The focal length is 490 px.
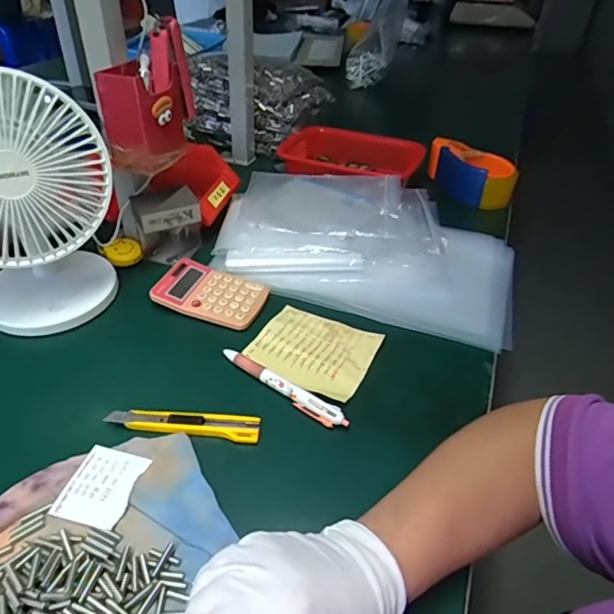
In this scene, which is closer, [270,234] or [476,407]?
[476,407]

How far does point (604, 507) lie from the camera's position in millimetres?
302

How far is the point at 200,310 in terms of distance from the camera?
524mm

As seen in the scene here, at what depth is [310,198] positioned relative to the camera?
0.651 m

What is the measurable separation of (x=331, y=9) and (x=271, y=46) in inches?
35.71

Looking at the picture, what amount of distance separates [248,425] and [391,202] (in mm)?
357

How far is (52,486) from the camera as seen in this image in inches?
14.85

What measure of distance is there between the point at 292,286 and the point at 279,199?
0.132 metres

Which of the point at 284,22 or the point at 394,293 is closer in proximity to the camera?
the point at 394,293

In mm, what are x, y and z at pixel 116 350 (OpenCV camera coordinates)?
(-212, 48, 548)

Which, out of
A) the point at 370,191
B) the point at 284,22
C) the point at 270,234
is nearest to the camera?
the point at 270,234

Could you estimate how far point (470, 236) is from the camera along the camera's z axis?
0.657 metres

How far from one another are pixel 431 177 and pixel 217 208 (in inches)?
14.90

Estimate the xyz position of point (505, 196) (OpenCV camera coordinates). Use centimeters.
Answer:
(30.2, -16.8, 74.6)

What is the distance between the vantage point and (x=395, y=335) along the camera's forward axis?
0.528 m

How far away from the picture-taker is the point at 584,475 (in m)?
0.320

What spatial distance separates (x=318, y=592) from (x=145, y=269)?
452 mm

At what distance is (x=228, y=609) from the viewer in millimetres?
232

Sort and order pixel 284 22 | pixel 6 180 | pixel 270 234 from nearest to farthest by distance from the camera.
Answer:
pixel 6 180 → pixel 270 234 → pixel 284 22

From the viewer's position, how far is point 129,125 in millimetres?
490

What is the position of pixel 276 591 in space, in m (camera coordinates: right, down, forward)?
(-0.015, 0.136, 0.235)

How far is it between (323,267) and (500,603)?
0.433m
